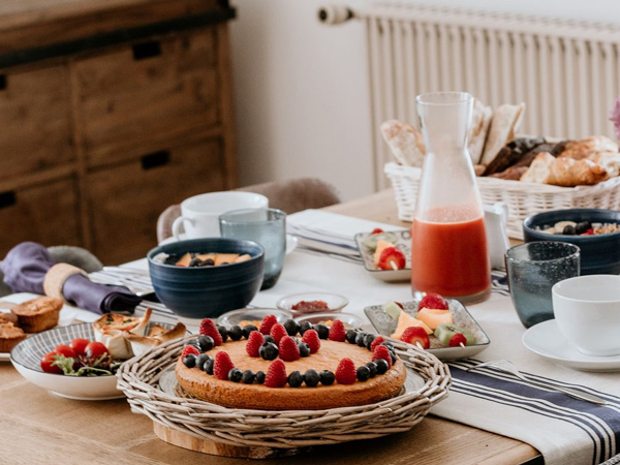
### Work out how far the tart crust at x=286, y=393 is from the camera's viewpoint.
About 72.4 inches.

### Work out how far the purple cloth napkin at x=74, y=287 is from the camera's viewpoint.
About 94.8 inches.

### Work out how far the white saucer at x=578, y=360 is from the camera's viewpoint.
About 80.1 inches.

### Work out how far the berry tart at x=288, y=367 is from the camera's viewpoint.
About 74.7 inches.

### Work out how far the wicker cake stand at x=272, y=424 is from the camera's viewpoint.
About 71.2 inches.

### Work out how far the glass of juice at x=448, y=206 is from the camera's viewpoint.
About 89.8 inches.

